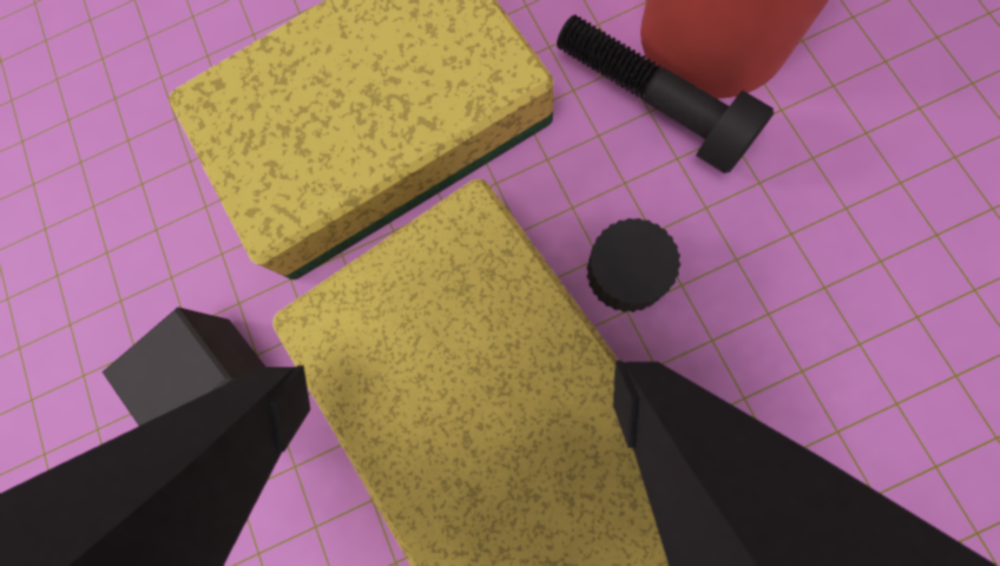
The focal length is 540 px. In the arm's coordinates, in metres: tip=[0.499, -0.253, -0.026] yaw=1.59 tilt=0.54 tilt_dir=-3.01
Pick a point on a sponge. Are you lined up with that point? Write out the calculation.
Sponge: at (474, 396)
Spot straight below the gripper: (477, 387)
Offset right in the image ≈ 0.000 m
Offset up in the image ≈ -0.003 m
Image right, in the arm's axes = (cos(yaw), sin(yaw)) = (cos(1.59), sin(1.59)) = (-0.019, 1.000)
Image up, in the arm's axes = (-sin(yaw), cos(yaw)) = (-1.000, -0.019)
Move = offset right × image right + offset up × image up = 0.000 × (-0.019, 1.000) + (-0.003) × (-1.000, -0.019) = (0.003, 0.000) m
Target = tip + move = (0.499, -0.253) + (0.003, 0.000) = (0.502, -0.253) m
Distance to move = √(0.003² + 0.000²) = 0.003 m
Lined up (within 0.02 m)? 0.003 < 0.02, so yes
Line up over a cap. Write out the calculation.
Cap: at (632, 264)
Spot straight below the gripper: (477, 387)
Offset right in the image ≈ 0.044 m
Offset up in the image ≈ 0.034 m
Image right, in the arm's axes = (cos(yaw), sin(yaw)) = (cos(1.59), sin(1.59)) = (-0.019, 1.000)
Image up, in the arm's axes = (-sin(yaw), cos(yaw)) = (-1.000, -0.019)
Move = offset right × image right + offset up × image up = 0.044 × (-0.019, 1.000) + 0.034 × (-1.000, -0.019) = (-0.035, 0.043) m
Target = tip + move = (0.499, -0.253) + (-0.035, 0.043) = (0.464, -0.210) m
Distance to move = √((-0.035)² + 0.043²) = 0.055 m
Lined up to begin with (within 0.02 m)? 0.055 ≥ 0.02, so no
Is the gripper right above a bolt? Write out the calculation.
Bolt: at (671, 93)
Spot straight below the gripper: (477, 387)
Offset right in the image ≈ 0.060 m
Offset up in the image ≈ 0.087 m
Image right, in the arm's axes = (cos(yaw), sin(yaw)) = (cos(1.59), sin(1.59)) = (-0.019, 1.000)
Image up, in the arm's axes = (-sin(yaw), cos(yaw)) = (-1.000, -0.019)
Move = offset right × image right + offset up × image up = 0.060 × (-0.019, 1.000) + 0.087 × (-1.000, -0.019) = (-0.088, 0.058) m
Target = tip + move = (0.499, -0.253) + (-0.088, 0.058) = (0.411, -0.195) m
Distance to move = √((-0.088)² + 0.058²) = 0.105 m
Lined up (within 0.02 m)? 0.105 ≥ 0.02, so no
